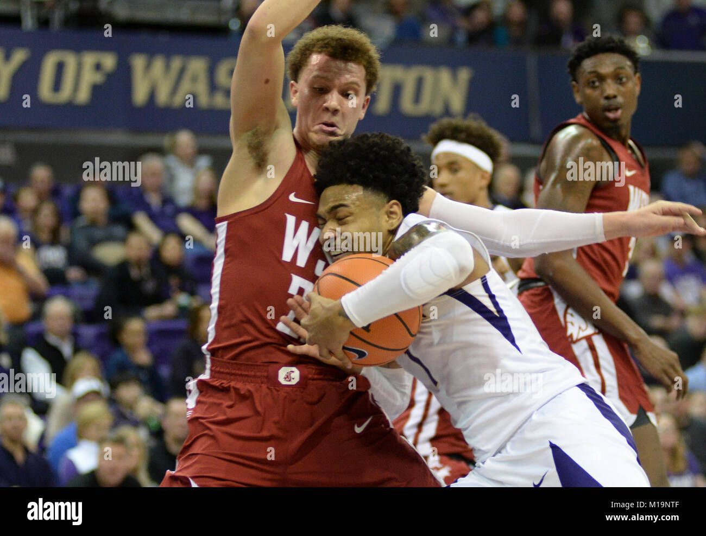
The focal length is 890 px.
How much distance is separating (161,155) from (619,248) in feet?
30.0

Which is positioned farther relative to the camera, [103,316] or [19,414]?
[103,316]

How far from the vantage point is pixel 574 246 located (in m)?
3.73

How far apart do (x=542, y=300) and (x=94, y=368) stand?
15.0ft

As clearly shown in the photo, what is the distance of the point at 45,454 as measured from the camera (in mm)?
7199

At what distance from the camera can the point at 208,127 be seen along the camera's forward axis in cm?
1268

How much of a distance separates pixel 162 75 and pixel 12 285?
4.64m

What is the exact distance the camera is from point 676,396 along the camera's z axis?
4.33m

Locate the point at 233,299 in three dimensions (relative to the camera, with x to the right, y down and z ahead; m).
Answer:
(-0.49, 0.13, 3.61)

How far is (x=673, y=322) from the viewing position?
426 inches

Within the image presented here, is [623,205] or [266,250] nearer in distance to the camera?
[266,250]

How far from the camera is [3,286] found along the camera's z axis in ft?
29.0

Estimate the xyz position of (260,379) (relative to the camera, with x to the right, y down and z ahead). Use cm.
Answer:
(-37, 44, 354)

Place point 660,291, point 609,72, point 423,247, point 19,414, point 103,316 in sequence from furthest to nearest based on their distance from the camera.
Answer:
point 660,291, point 103,316, point 19,414, point 609,72, point 423,247

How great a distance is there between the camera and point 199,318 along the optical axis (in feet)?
27.4

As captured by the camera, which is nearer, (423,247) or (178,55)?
(423,247)

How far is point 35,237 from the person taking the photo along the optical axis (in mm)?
9883

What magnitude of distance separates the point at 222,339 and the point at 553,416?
135 centimetres

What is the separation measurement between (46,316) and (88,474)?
8.22 ft

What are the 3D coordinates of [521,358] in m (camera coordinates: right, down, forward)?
(0.65, 0.35, 3.42)

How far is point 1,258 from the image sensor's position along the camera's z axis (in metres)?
8.91

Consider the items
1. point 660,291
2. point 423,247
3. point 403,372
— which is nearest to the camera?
point 423,247

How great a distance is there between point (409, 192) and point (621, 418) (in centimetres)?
124
